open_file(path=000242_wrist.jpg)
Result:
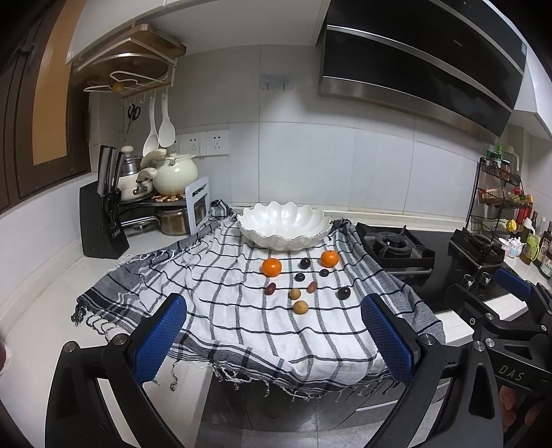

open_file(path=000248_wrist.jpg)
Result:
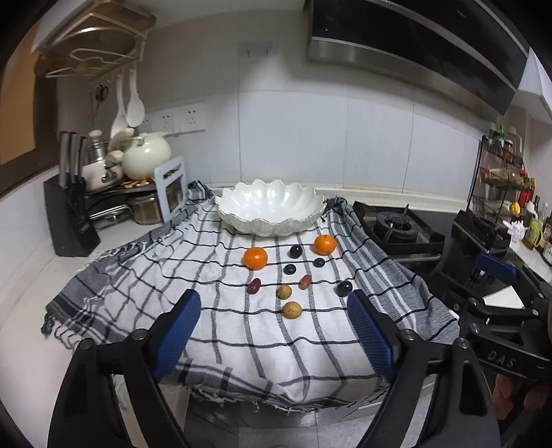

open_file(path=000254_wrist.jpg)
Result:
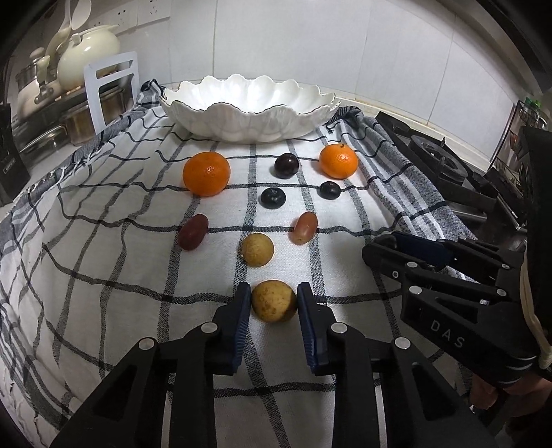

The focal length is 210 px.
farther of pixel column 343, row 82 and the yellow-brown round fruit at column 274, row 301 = pixel column 343, row 82
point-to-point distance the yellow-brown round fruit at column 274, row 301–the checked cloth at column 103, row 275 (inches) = 5.2
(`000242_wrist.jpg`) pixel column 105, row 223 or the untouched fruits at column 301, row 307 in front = untouched fruits at column 301, row 307
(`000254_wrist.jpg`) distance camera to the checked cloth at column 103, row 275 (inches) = 4.9
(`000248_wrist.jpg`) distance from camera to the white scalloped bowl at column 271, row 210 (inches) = 23.9
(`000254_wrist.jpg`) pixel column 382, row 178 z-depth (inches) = 9.3
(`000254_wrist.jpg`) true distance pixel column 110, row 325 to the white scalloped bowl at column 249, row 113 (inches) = 8.9
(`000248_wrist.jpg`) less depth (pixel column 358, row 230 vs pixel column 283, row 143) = pixel column 358, row 230
